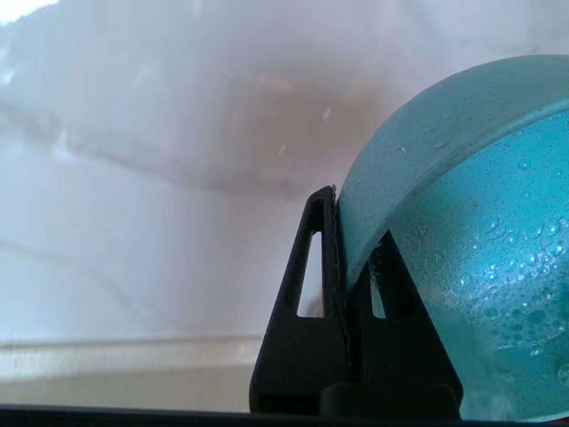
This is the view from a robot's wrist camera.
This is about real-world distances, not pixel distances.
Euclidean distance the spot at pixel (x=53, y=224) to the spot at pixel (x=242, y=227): 0.18 m.
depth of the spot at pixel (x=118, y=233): 0.40 m.
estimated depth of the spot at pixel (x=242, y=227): 0.43 m.
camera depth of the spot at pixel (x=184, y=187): 0.39 m.
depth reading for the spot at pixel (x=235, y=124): 0.38 m.
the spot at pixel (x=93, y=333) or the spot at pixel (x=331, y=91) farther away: The spot at pixel (x=93, y=333).
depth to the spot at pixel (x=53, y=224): 0.38 m.
